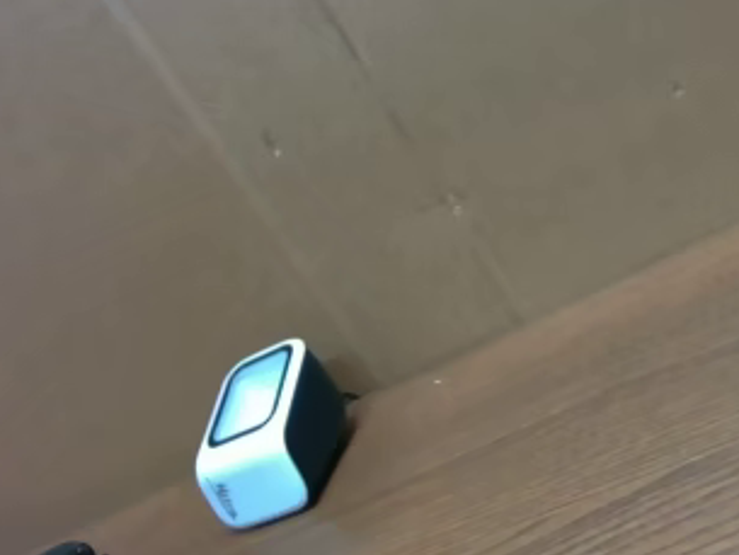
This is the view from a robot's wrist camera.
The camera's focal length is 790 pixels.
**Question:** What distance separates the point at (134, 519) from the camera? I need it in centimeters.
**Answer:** It's 80.4 centimeters away.

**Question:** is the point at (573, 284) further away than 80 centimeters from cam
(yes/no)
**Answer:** no

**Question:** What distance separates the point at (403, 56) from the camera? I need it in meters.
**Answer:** 0.587 meters from the camera.

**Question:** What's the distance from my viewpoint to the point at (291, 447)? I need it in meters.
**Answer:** Looks like 0.588 meters.

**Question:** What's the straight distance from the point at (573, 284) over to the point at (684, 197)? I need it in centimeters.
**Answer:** 11.4 centimeters

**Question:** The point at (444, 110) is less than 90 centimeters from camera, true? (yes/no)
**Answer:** yes

